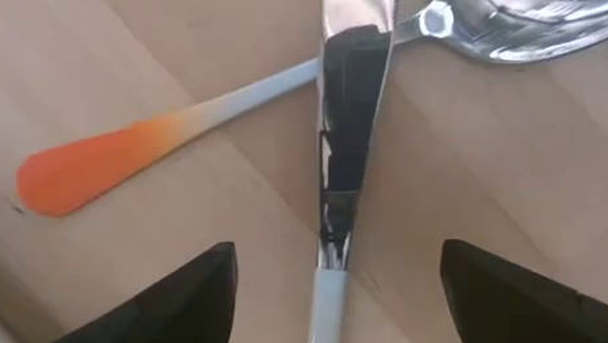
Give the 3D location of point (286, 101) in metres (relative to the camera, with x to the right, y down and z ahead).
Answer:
(-0.005, -0.020, 0.123)

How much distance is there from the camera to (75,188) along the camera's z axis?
0.135m

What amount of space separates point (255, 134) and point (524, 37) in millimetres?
76

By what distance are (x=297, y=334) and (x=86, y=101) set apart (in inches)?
3.88

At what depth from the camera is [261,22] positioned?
12.1 centimetres

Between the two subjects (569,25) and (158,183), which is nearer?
(569,25)

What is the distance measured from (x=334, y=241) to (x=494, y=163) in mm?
49

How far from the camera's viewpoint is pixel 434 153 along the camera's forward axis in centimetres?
11.9

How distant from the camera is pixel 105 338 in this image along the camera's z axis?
59 mm

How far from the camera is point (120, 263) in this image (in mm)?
137

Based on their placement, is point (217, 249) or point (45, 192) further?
point (45, 192)

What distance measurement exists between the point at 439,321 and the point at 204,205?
3.13 inches

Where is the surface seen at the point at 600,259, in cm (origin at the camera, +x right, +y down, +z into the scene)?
(8.3, 2.5, 11.7)

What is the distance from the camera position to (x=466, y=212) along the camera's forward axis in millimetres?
120

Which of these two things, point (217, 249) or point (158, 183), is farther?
point (158, 183)

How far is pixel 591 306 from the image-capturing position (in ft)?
0.223

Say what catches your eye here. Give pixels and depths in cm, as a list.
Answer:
- wooden desk (536, 193): 11.7 cm
- orange-tipped handle (323, 338): 13.0 cm
- orange handle (272, 95): 12.2 cm

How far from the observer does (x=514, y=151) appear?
0.116 meters
